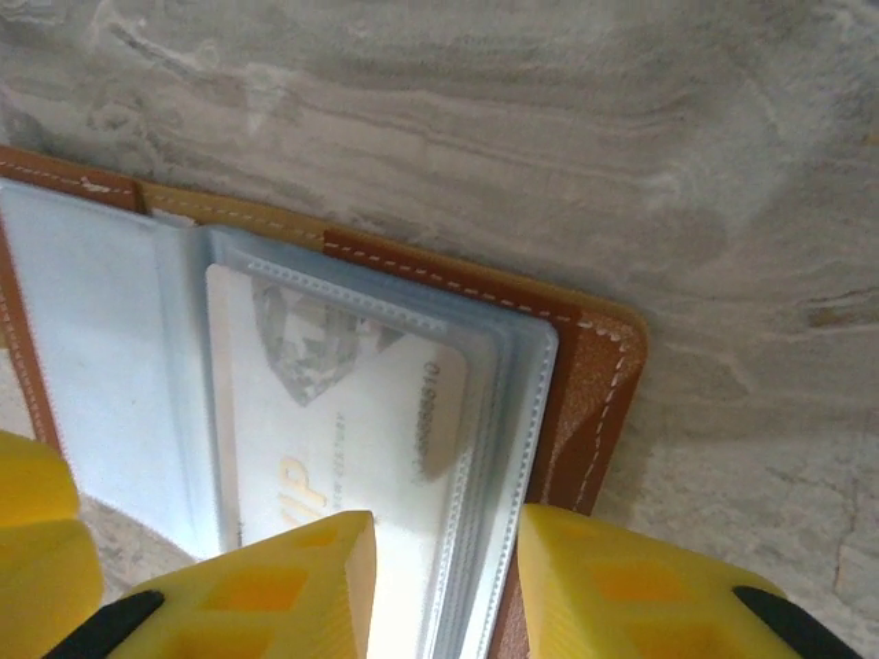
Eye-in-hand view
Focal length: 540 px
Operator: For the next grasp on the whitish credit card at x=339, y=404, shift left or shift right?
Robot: My answer: left.
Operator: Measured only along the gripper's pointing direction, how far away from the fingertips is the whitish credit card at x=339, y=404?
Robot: About 0.015 m.
